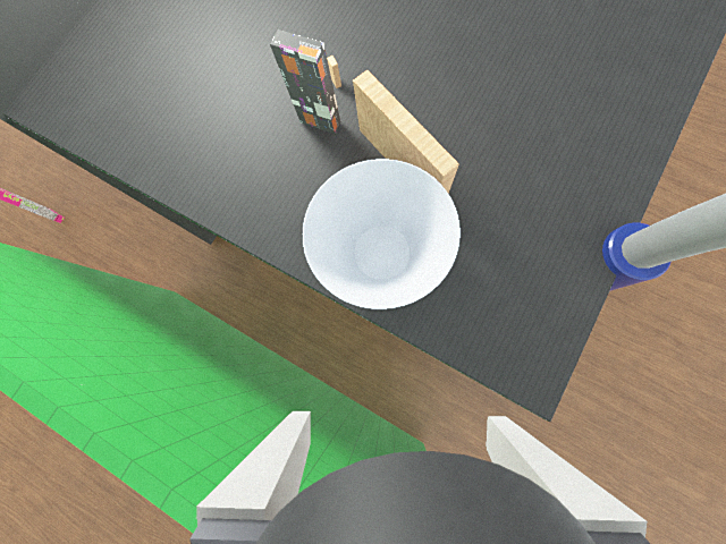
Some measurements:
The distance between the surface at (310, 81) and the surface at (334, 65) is 11.5 centimeters.
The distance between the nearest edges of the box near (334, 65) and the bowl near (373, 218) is 22.6 centimeters.
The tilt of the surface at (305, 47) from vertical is 90 deg.
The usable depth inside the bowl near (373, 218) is 11.0 centimeters.
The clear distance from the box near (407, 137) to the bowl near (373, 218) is 0.6 centimeters.
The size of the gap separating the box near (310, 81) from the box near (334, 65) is 6.1 centimeters.
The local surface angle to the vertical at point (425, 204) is 28 deg.
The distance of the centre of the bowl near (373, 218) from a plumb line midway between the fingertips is 18.6 centimeters.
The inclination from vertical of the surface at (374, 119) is 0 deg.
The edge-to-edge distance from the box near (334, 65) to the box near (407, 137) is 9.3 centimeters.
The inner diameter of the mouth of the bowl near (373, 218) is 20.8 centimeters.
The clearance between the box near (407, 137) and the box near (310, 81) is 3.9 centimeters.
